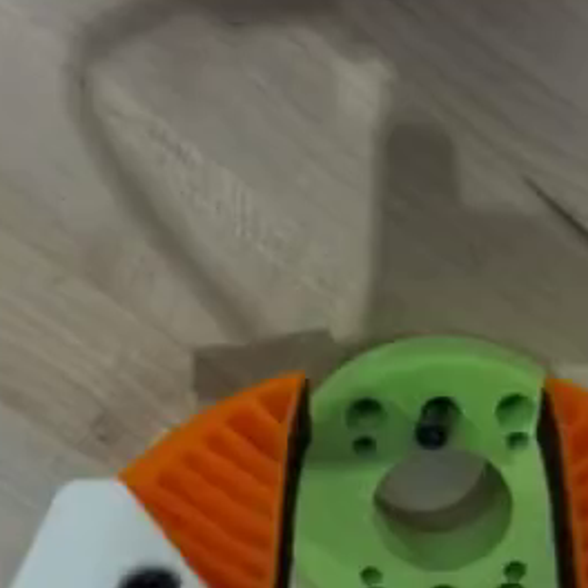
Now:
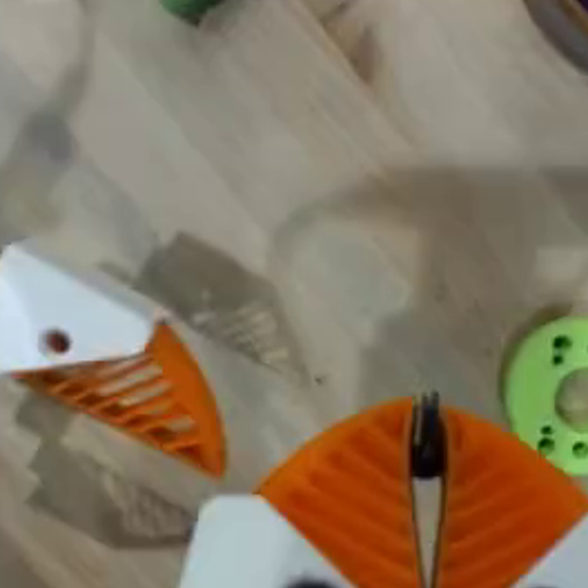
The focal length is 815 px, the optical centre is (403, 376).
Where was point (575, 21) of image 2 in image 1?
out of view
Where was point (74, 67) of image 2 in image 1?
out of view
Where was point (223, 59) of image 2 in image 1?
out of view
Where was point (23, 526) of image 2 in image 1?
out of view
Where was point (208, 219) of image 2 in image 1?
out of view
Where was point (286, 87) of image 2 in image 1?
out of view
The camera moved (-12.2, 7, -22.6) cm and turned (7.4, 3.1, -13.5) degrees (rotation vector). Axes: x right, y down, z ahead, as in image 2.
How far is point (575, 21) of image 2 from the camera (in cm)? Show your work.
Match in image 1: out of view, so can't triangulate
Depth by eye ≈ 36.8 cm
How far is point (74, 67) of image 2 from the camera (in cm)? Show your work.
Match in image 1: out of view, so can't triangulate
Depth by eye ≈ 42.2 cm
